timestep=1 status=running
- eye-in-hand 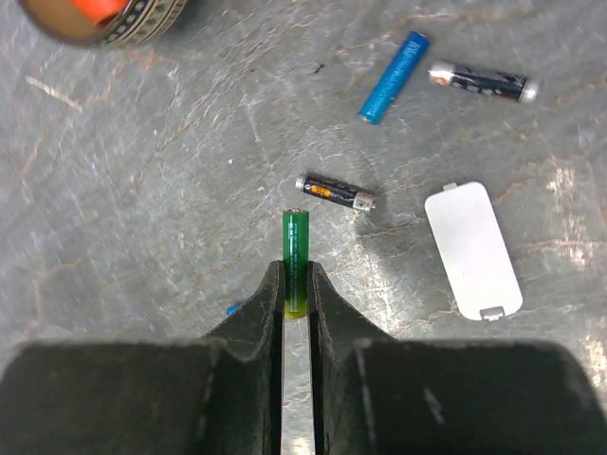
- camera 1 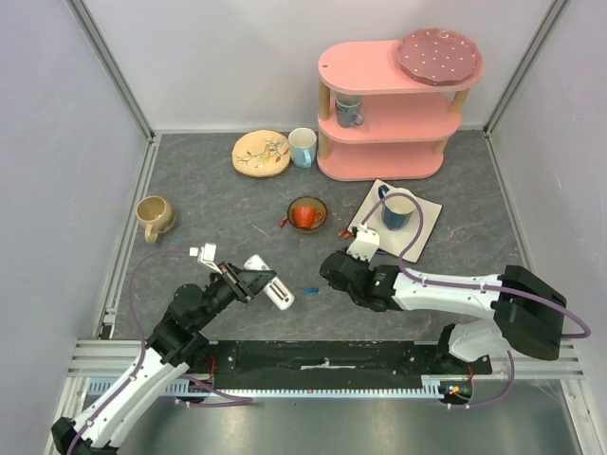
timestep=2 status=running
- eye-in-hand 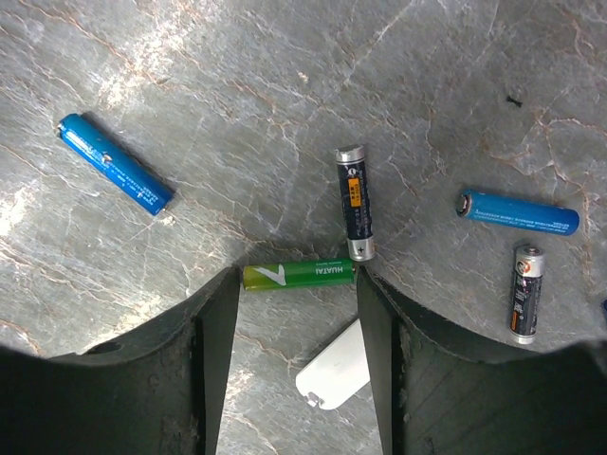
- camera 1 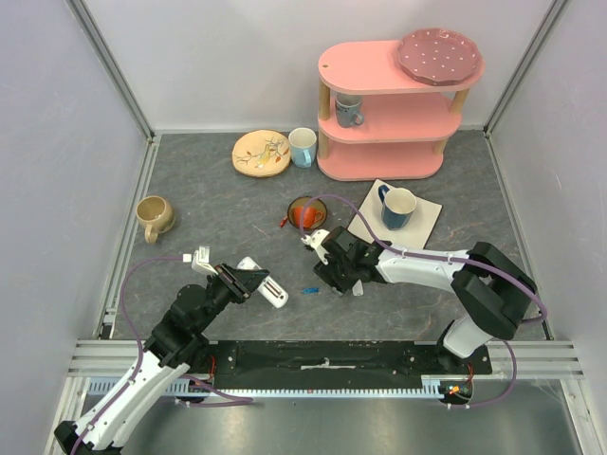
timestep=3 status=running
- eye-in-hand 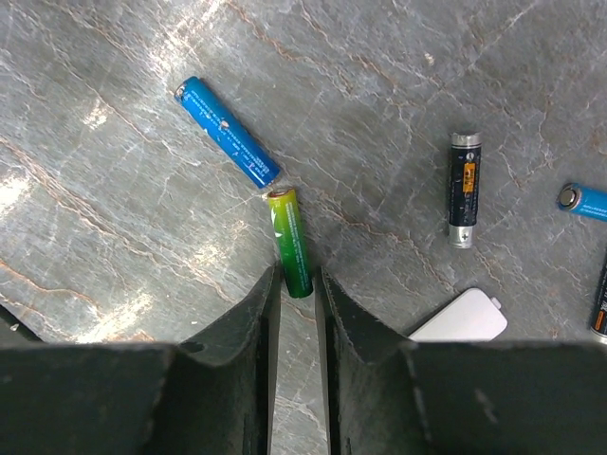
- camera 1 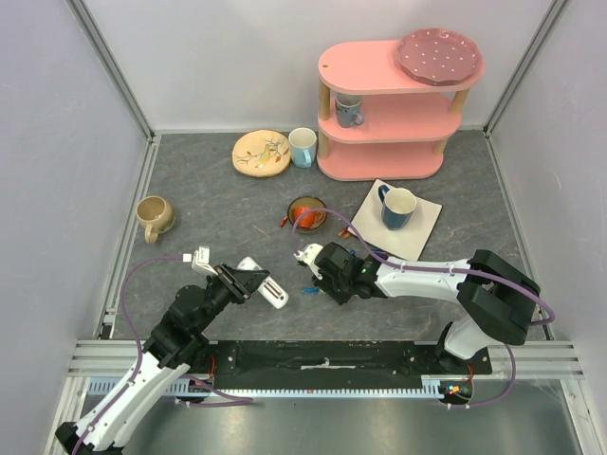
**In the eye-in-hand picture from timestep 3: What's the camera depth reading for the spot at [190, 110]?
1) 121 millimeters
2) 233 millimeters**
1

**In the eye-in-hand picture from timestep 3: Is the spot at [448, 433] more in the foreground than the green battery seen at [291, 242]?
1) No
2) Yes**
2

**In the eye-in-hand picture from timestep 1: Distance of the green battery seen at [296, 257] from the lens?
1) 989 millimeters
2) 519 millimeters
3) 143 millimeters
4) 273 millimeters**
3

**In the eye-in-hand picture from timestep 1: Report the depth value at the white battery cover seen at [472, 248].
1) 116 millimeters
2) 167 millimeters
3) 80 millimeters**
2

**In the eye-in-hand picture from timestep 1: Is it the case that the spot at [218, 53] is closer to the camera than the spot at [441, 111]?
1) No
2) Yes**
1

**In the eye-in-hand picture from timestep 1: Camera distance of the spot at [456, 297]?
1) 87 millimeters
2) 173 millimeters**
2

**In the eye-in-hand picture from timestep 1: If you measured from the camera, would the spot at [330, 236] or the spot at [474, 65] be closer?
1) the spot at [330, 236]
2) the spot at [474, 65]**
2

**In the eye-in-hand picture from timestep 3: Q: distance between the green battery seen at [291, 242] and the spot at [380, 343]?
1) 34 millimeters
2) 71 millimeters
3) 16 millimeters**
2

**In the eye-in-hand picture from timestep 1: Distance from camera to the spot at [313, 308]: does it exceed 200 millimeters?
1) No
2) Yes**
1

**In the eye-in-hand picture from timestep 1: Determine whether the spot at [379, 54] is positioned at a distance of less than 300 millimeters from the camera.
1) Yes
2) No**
1

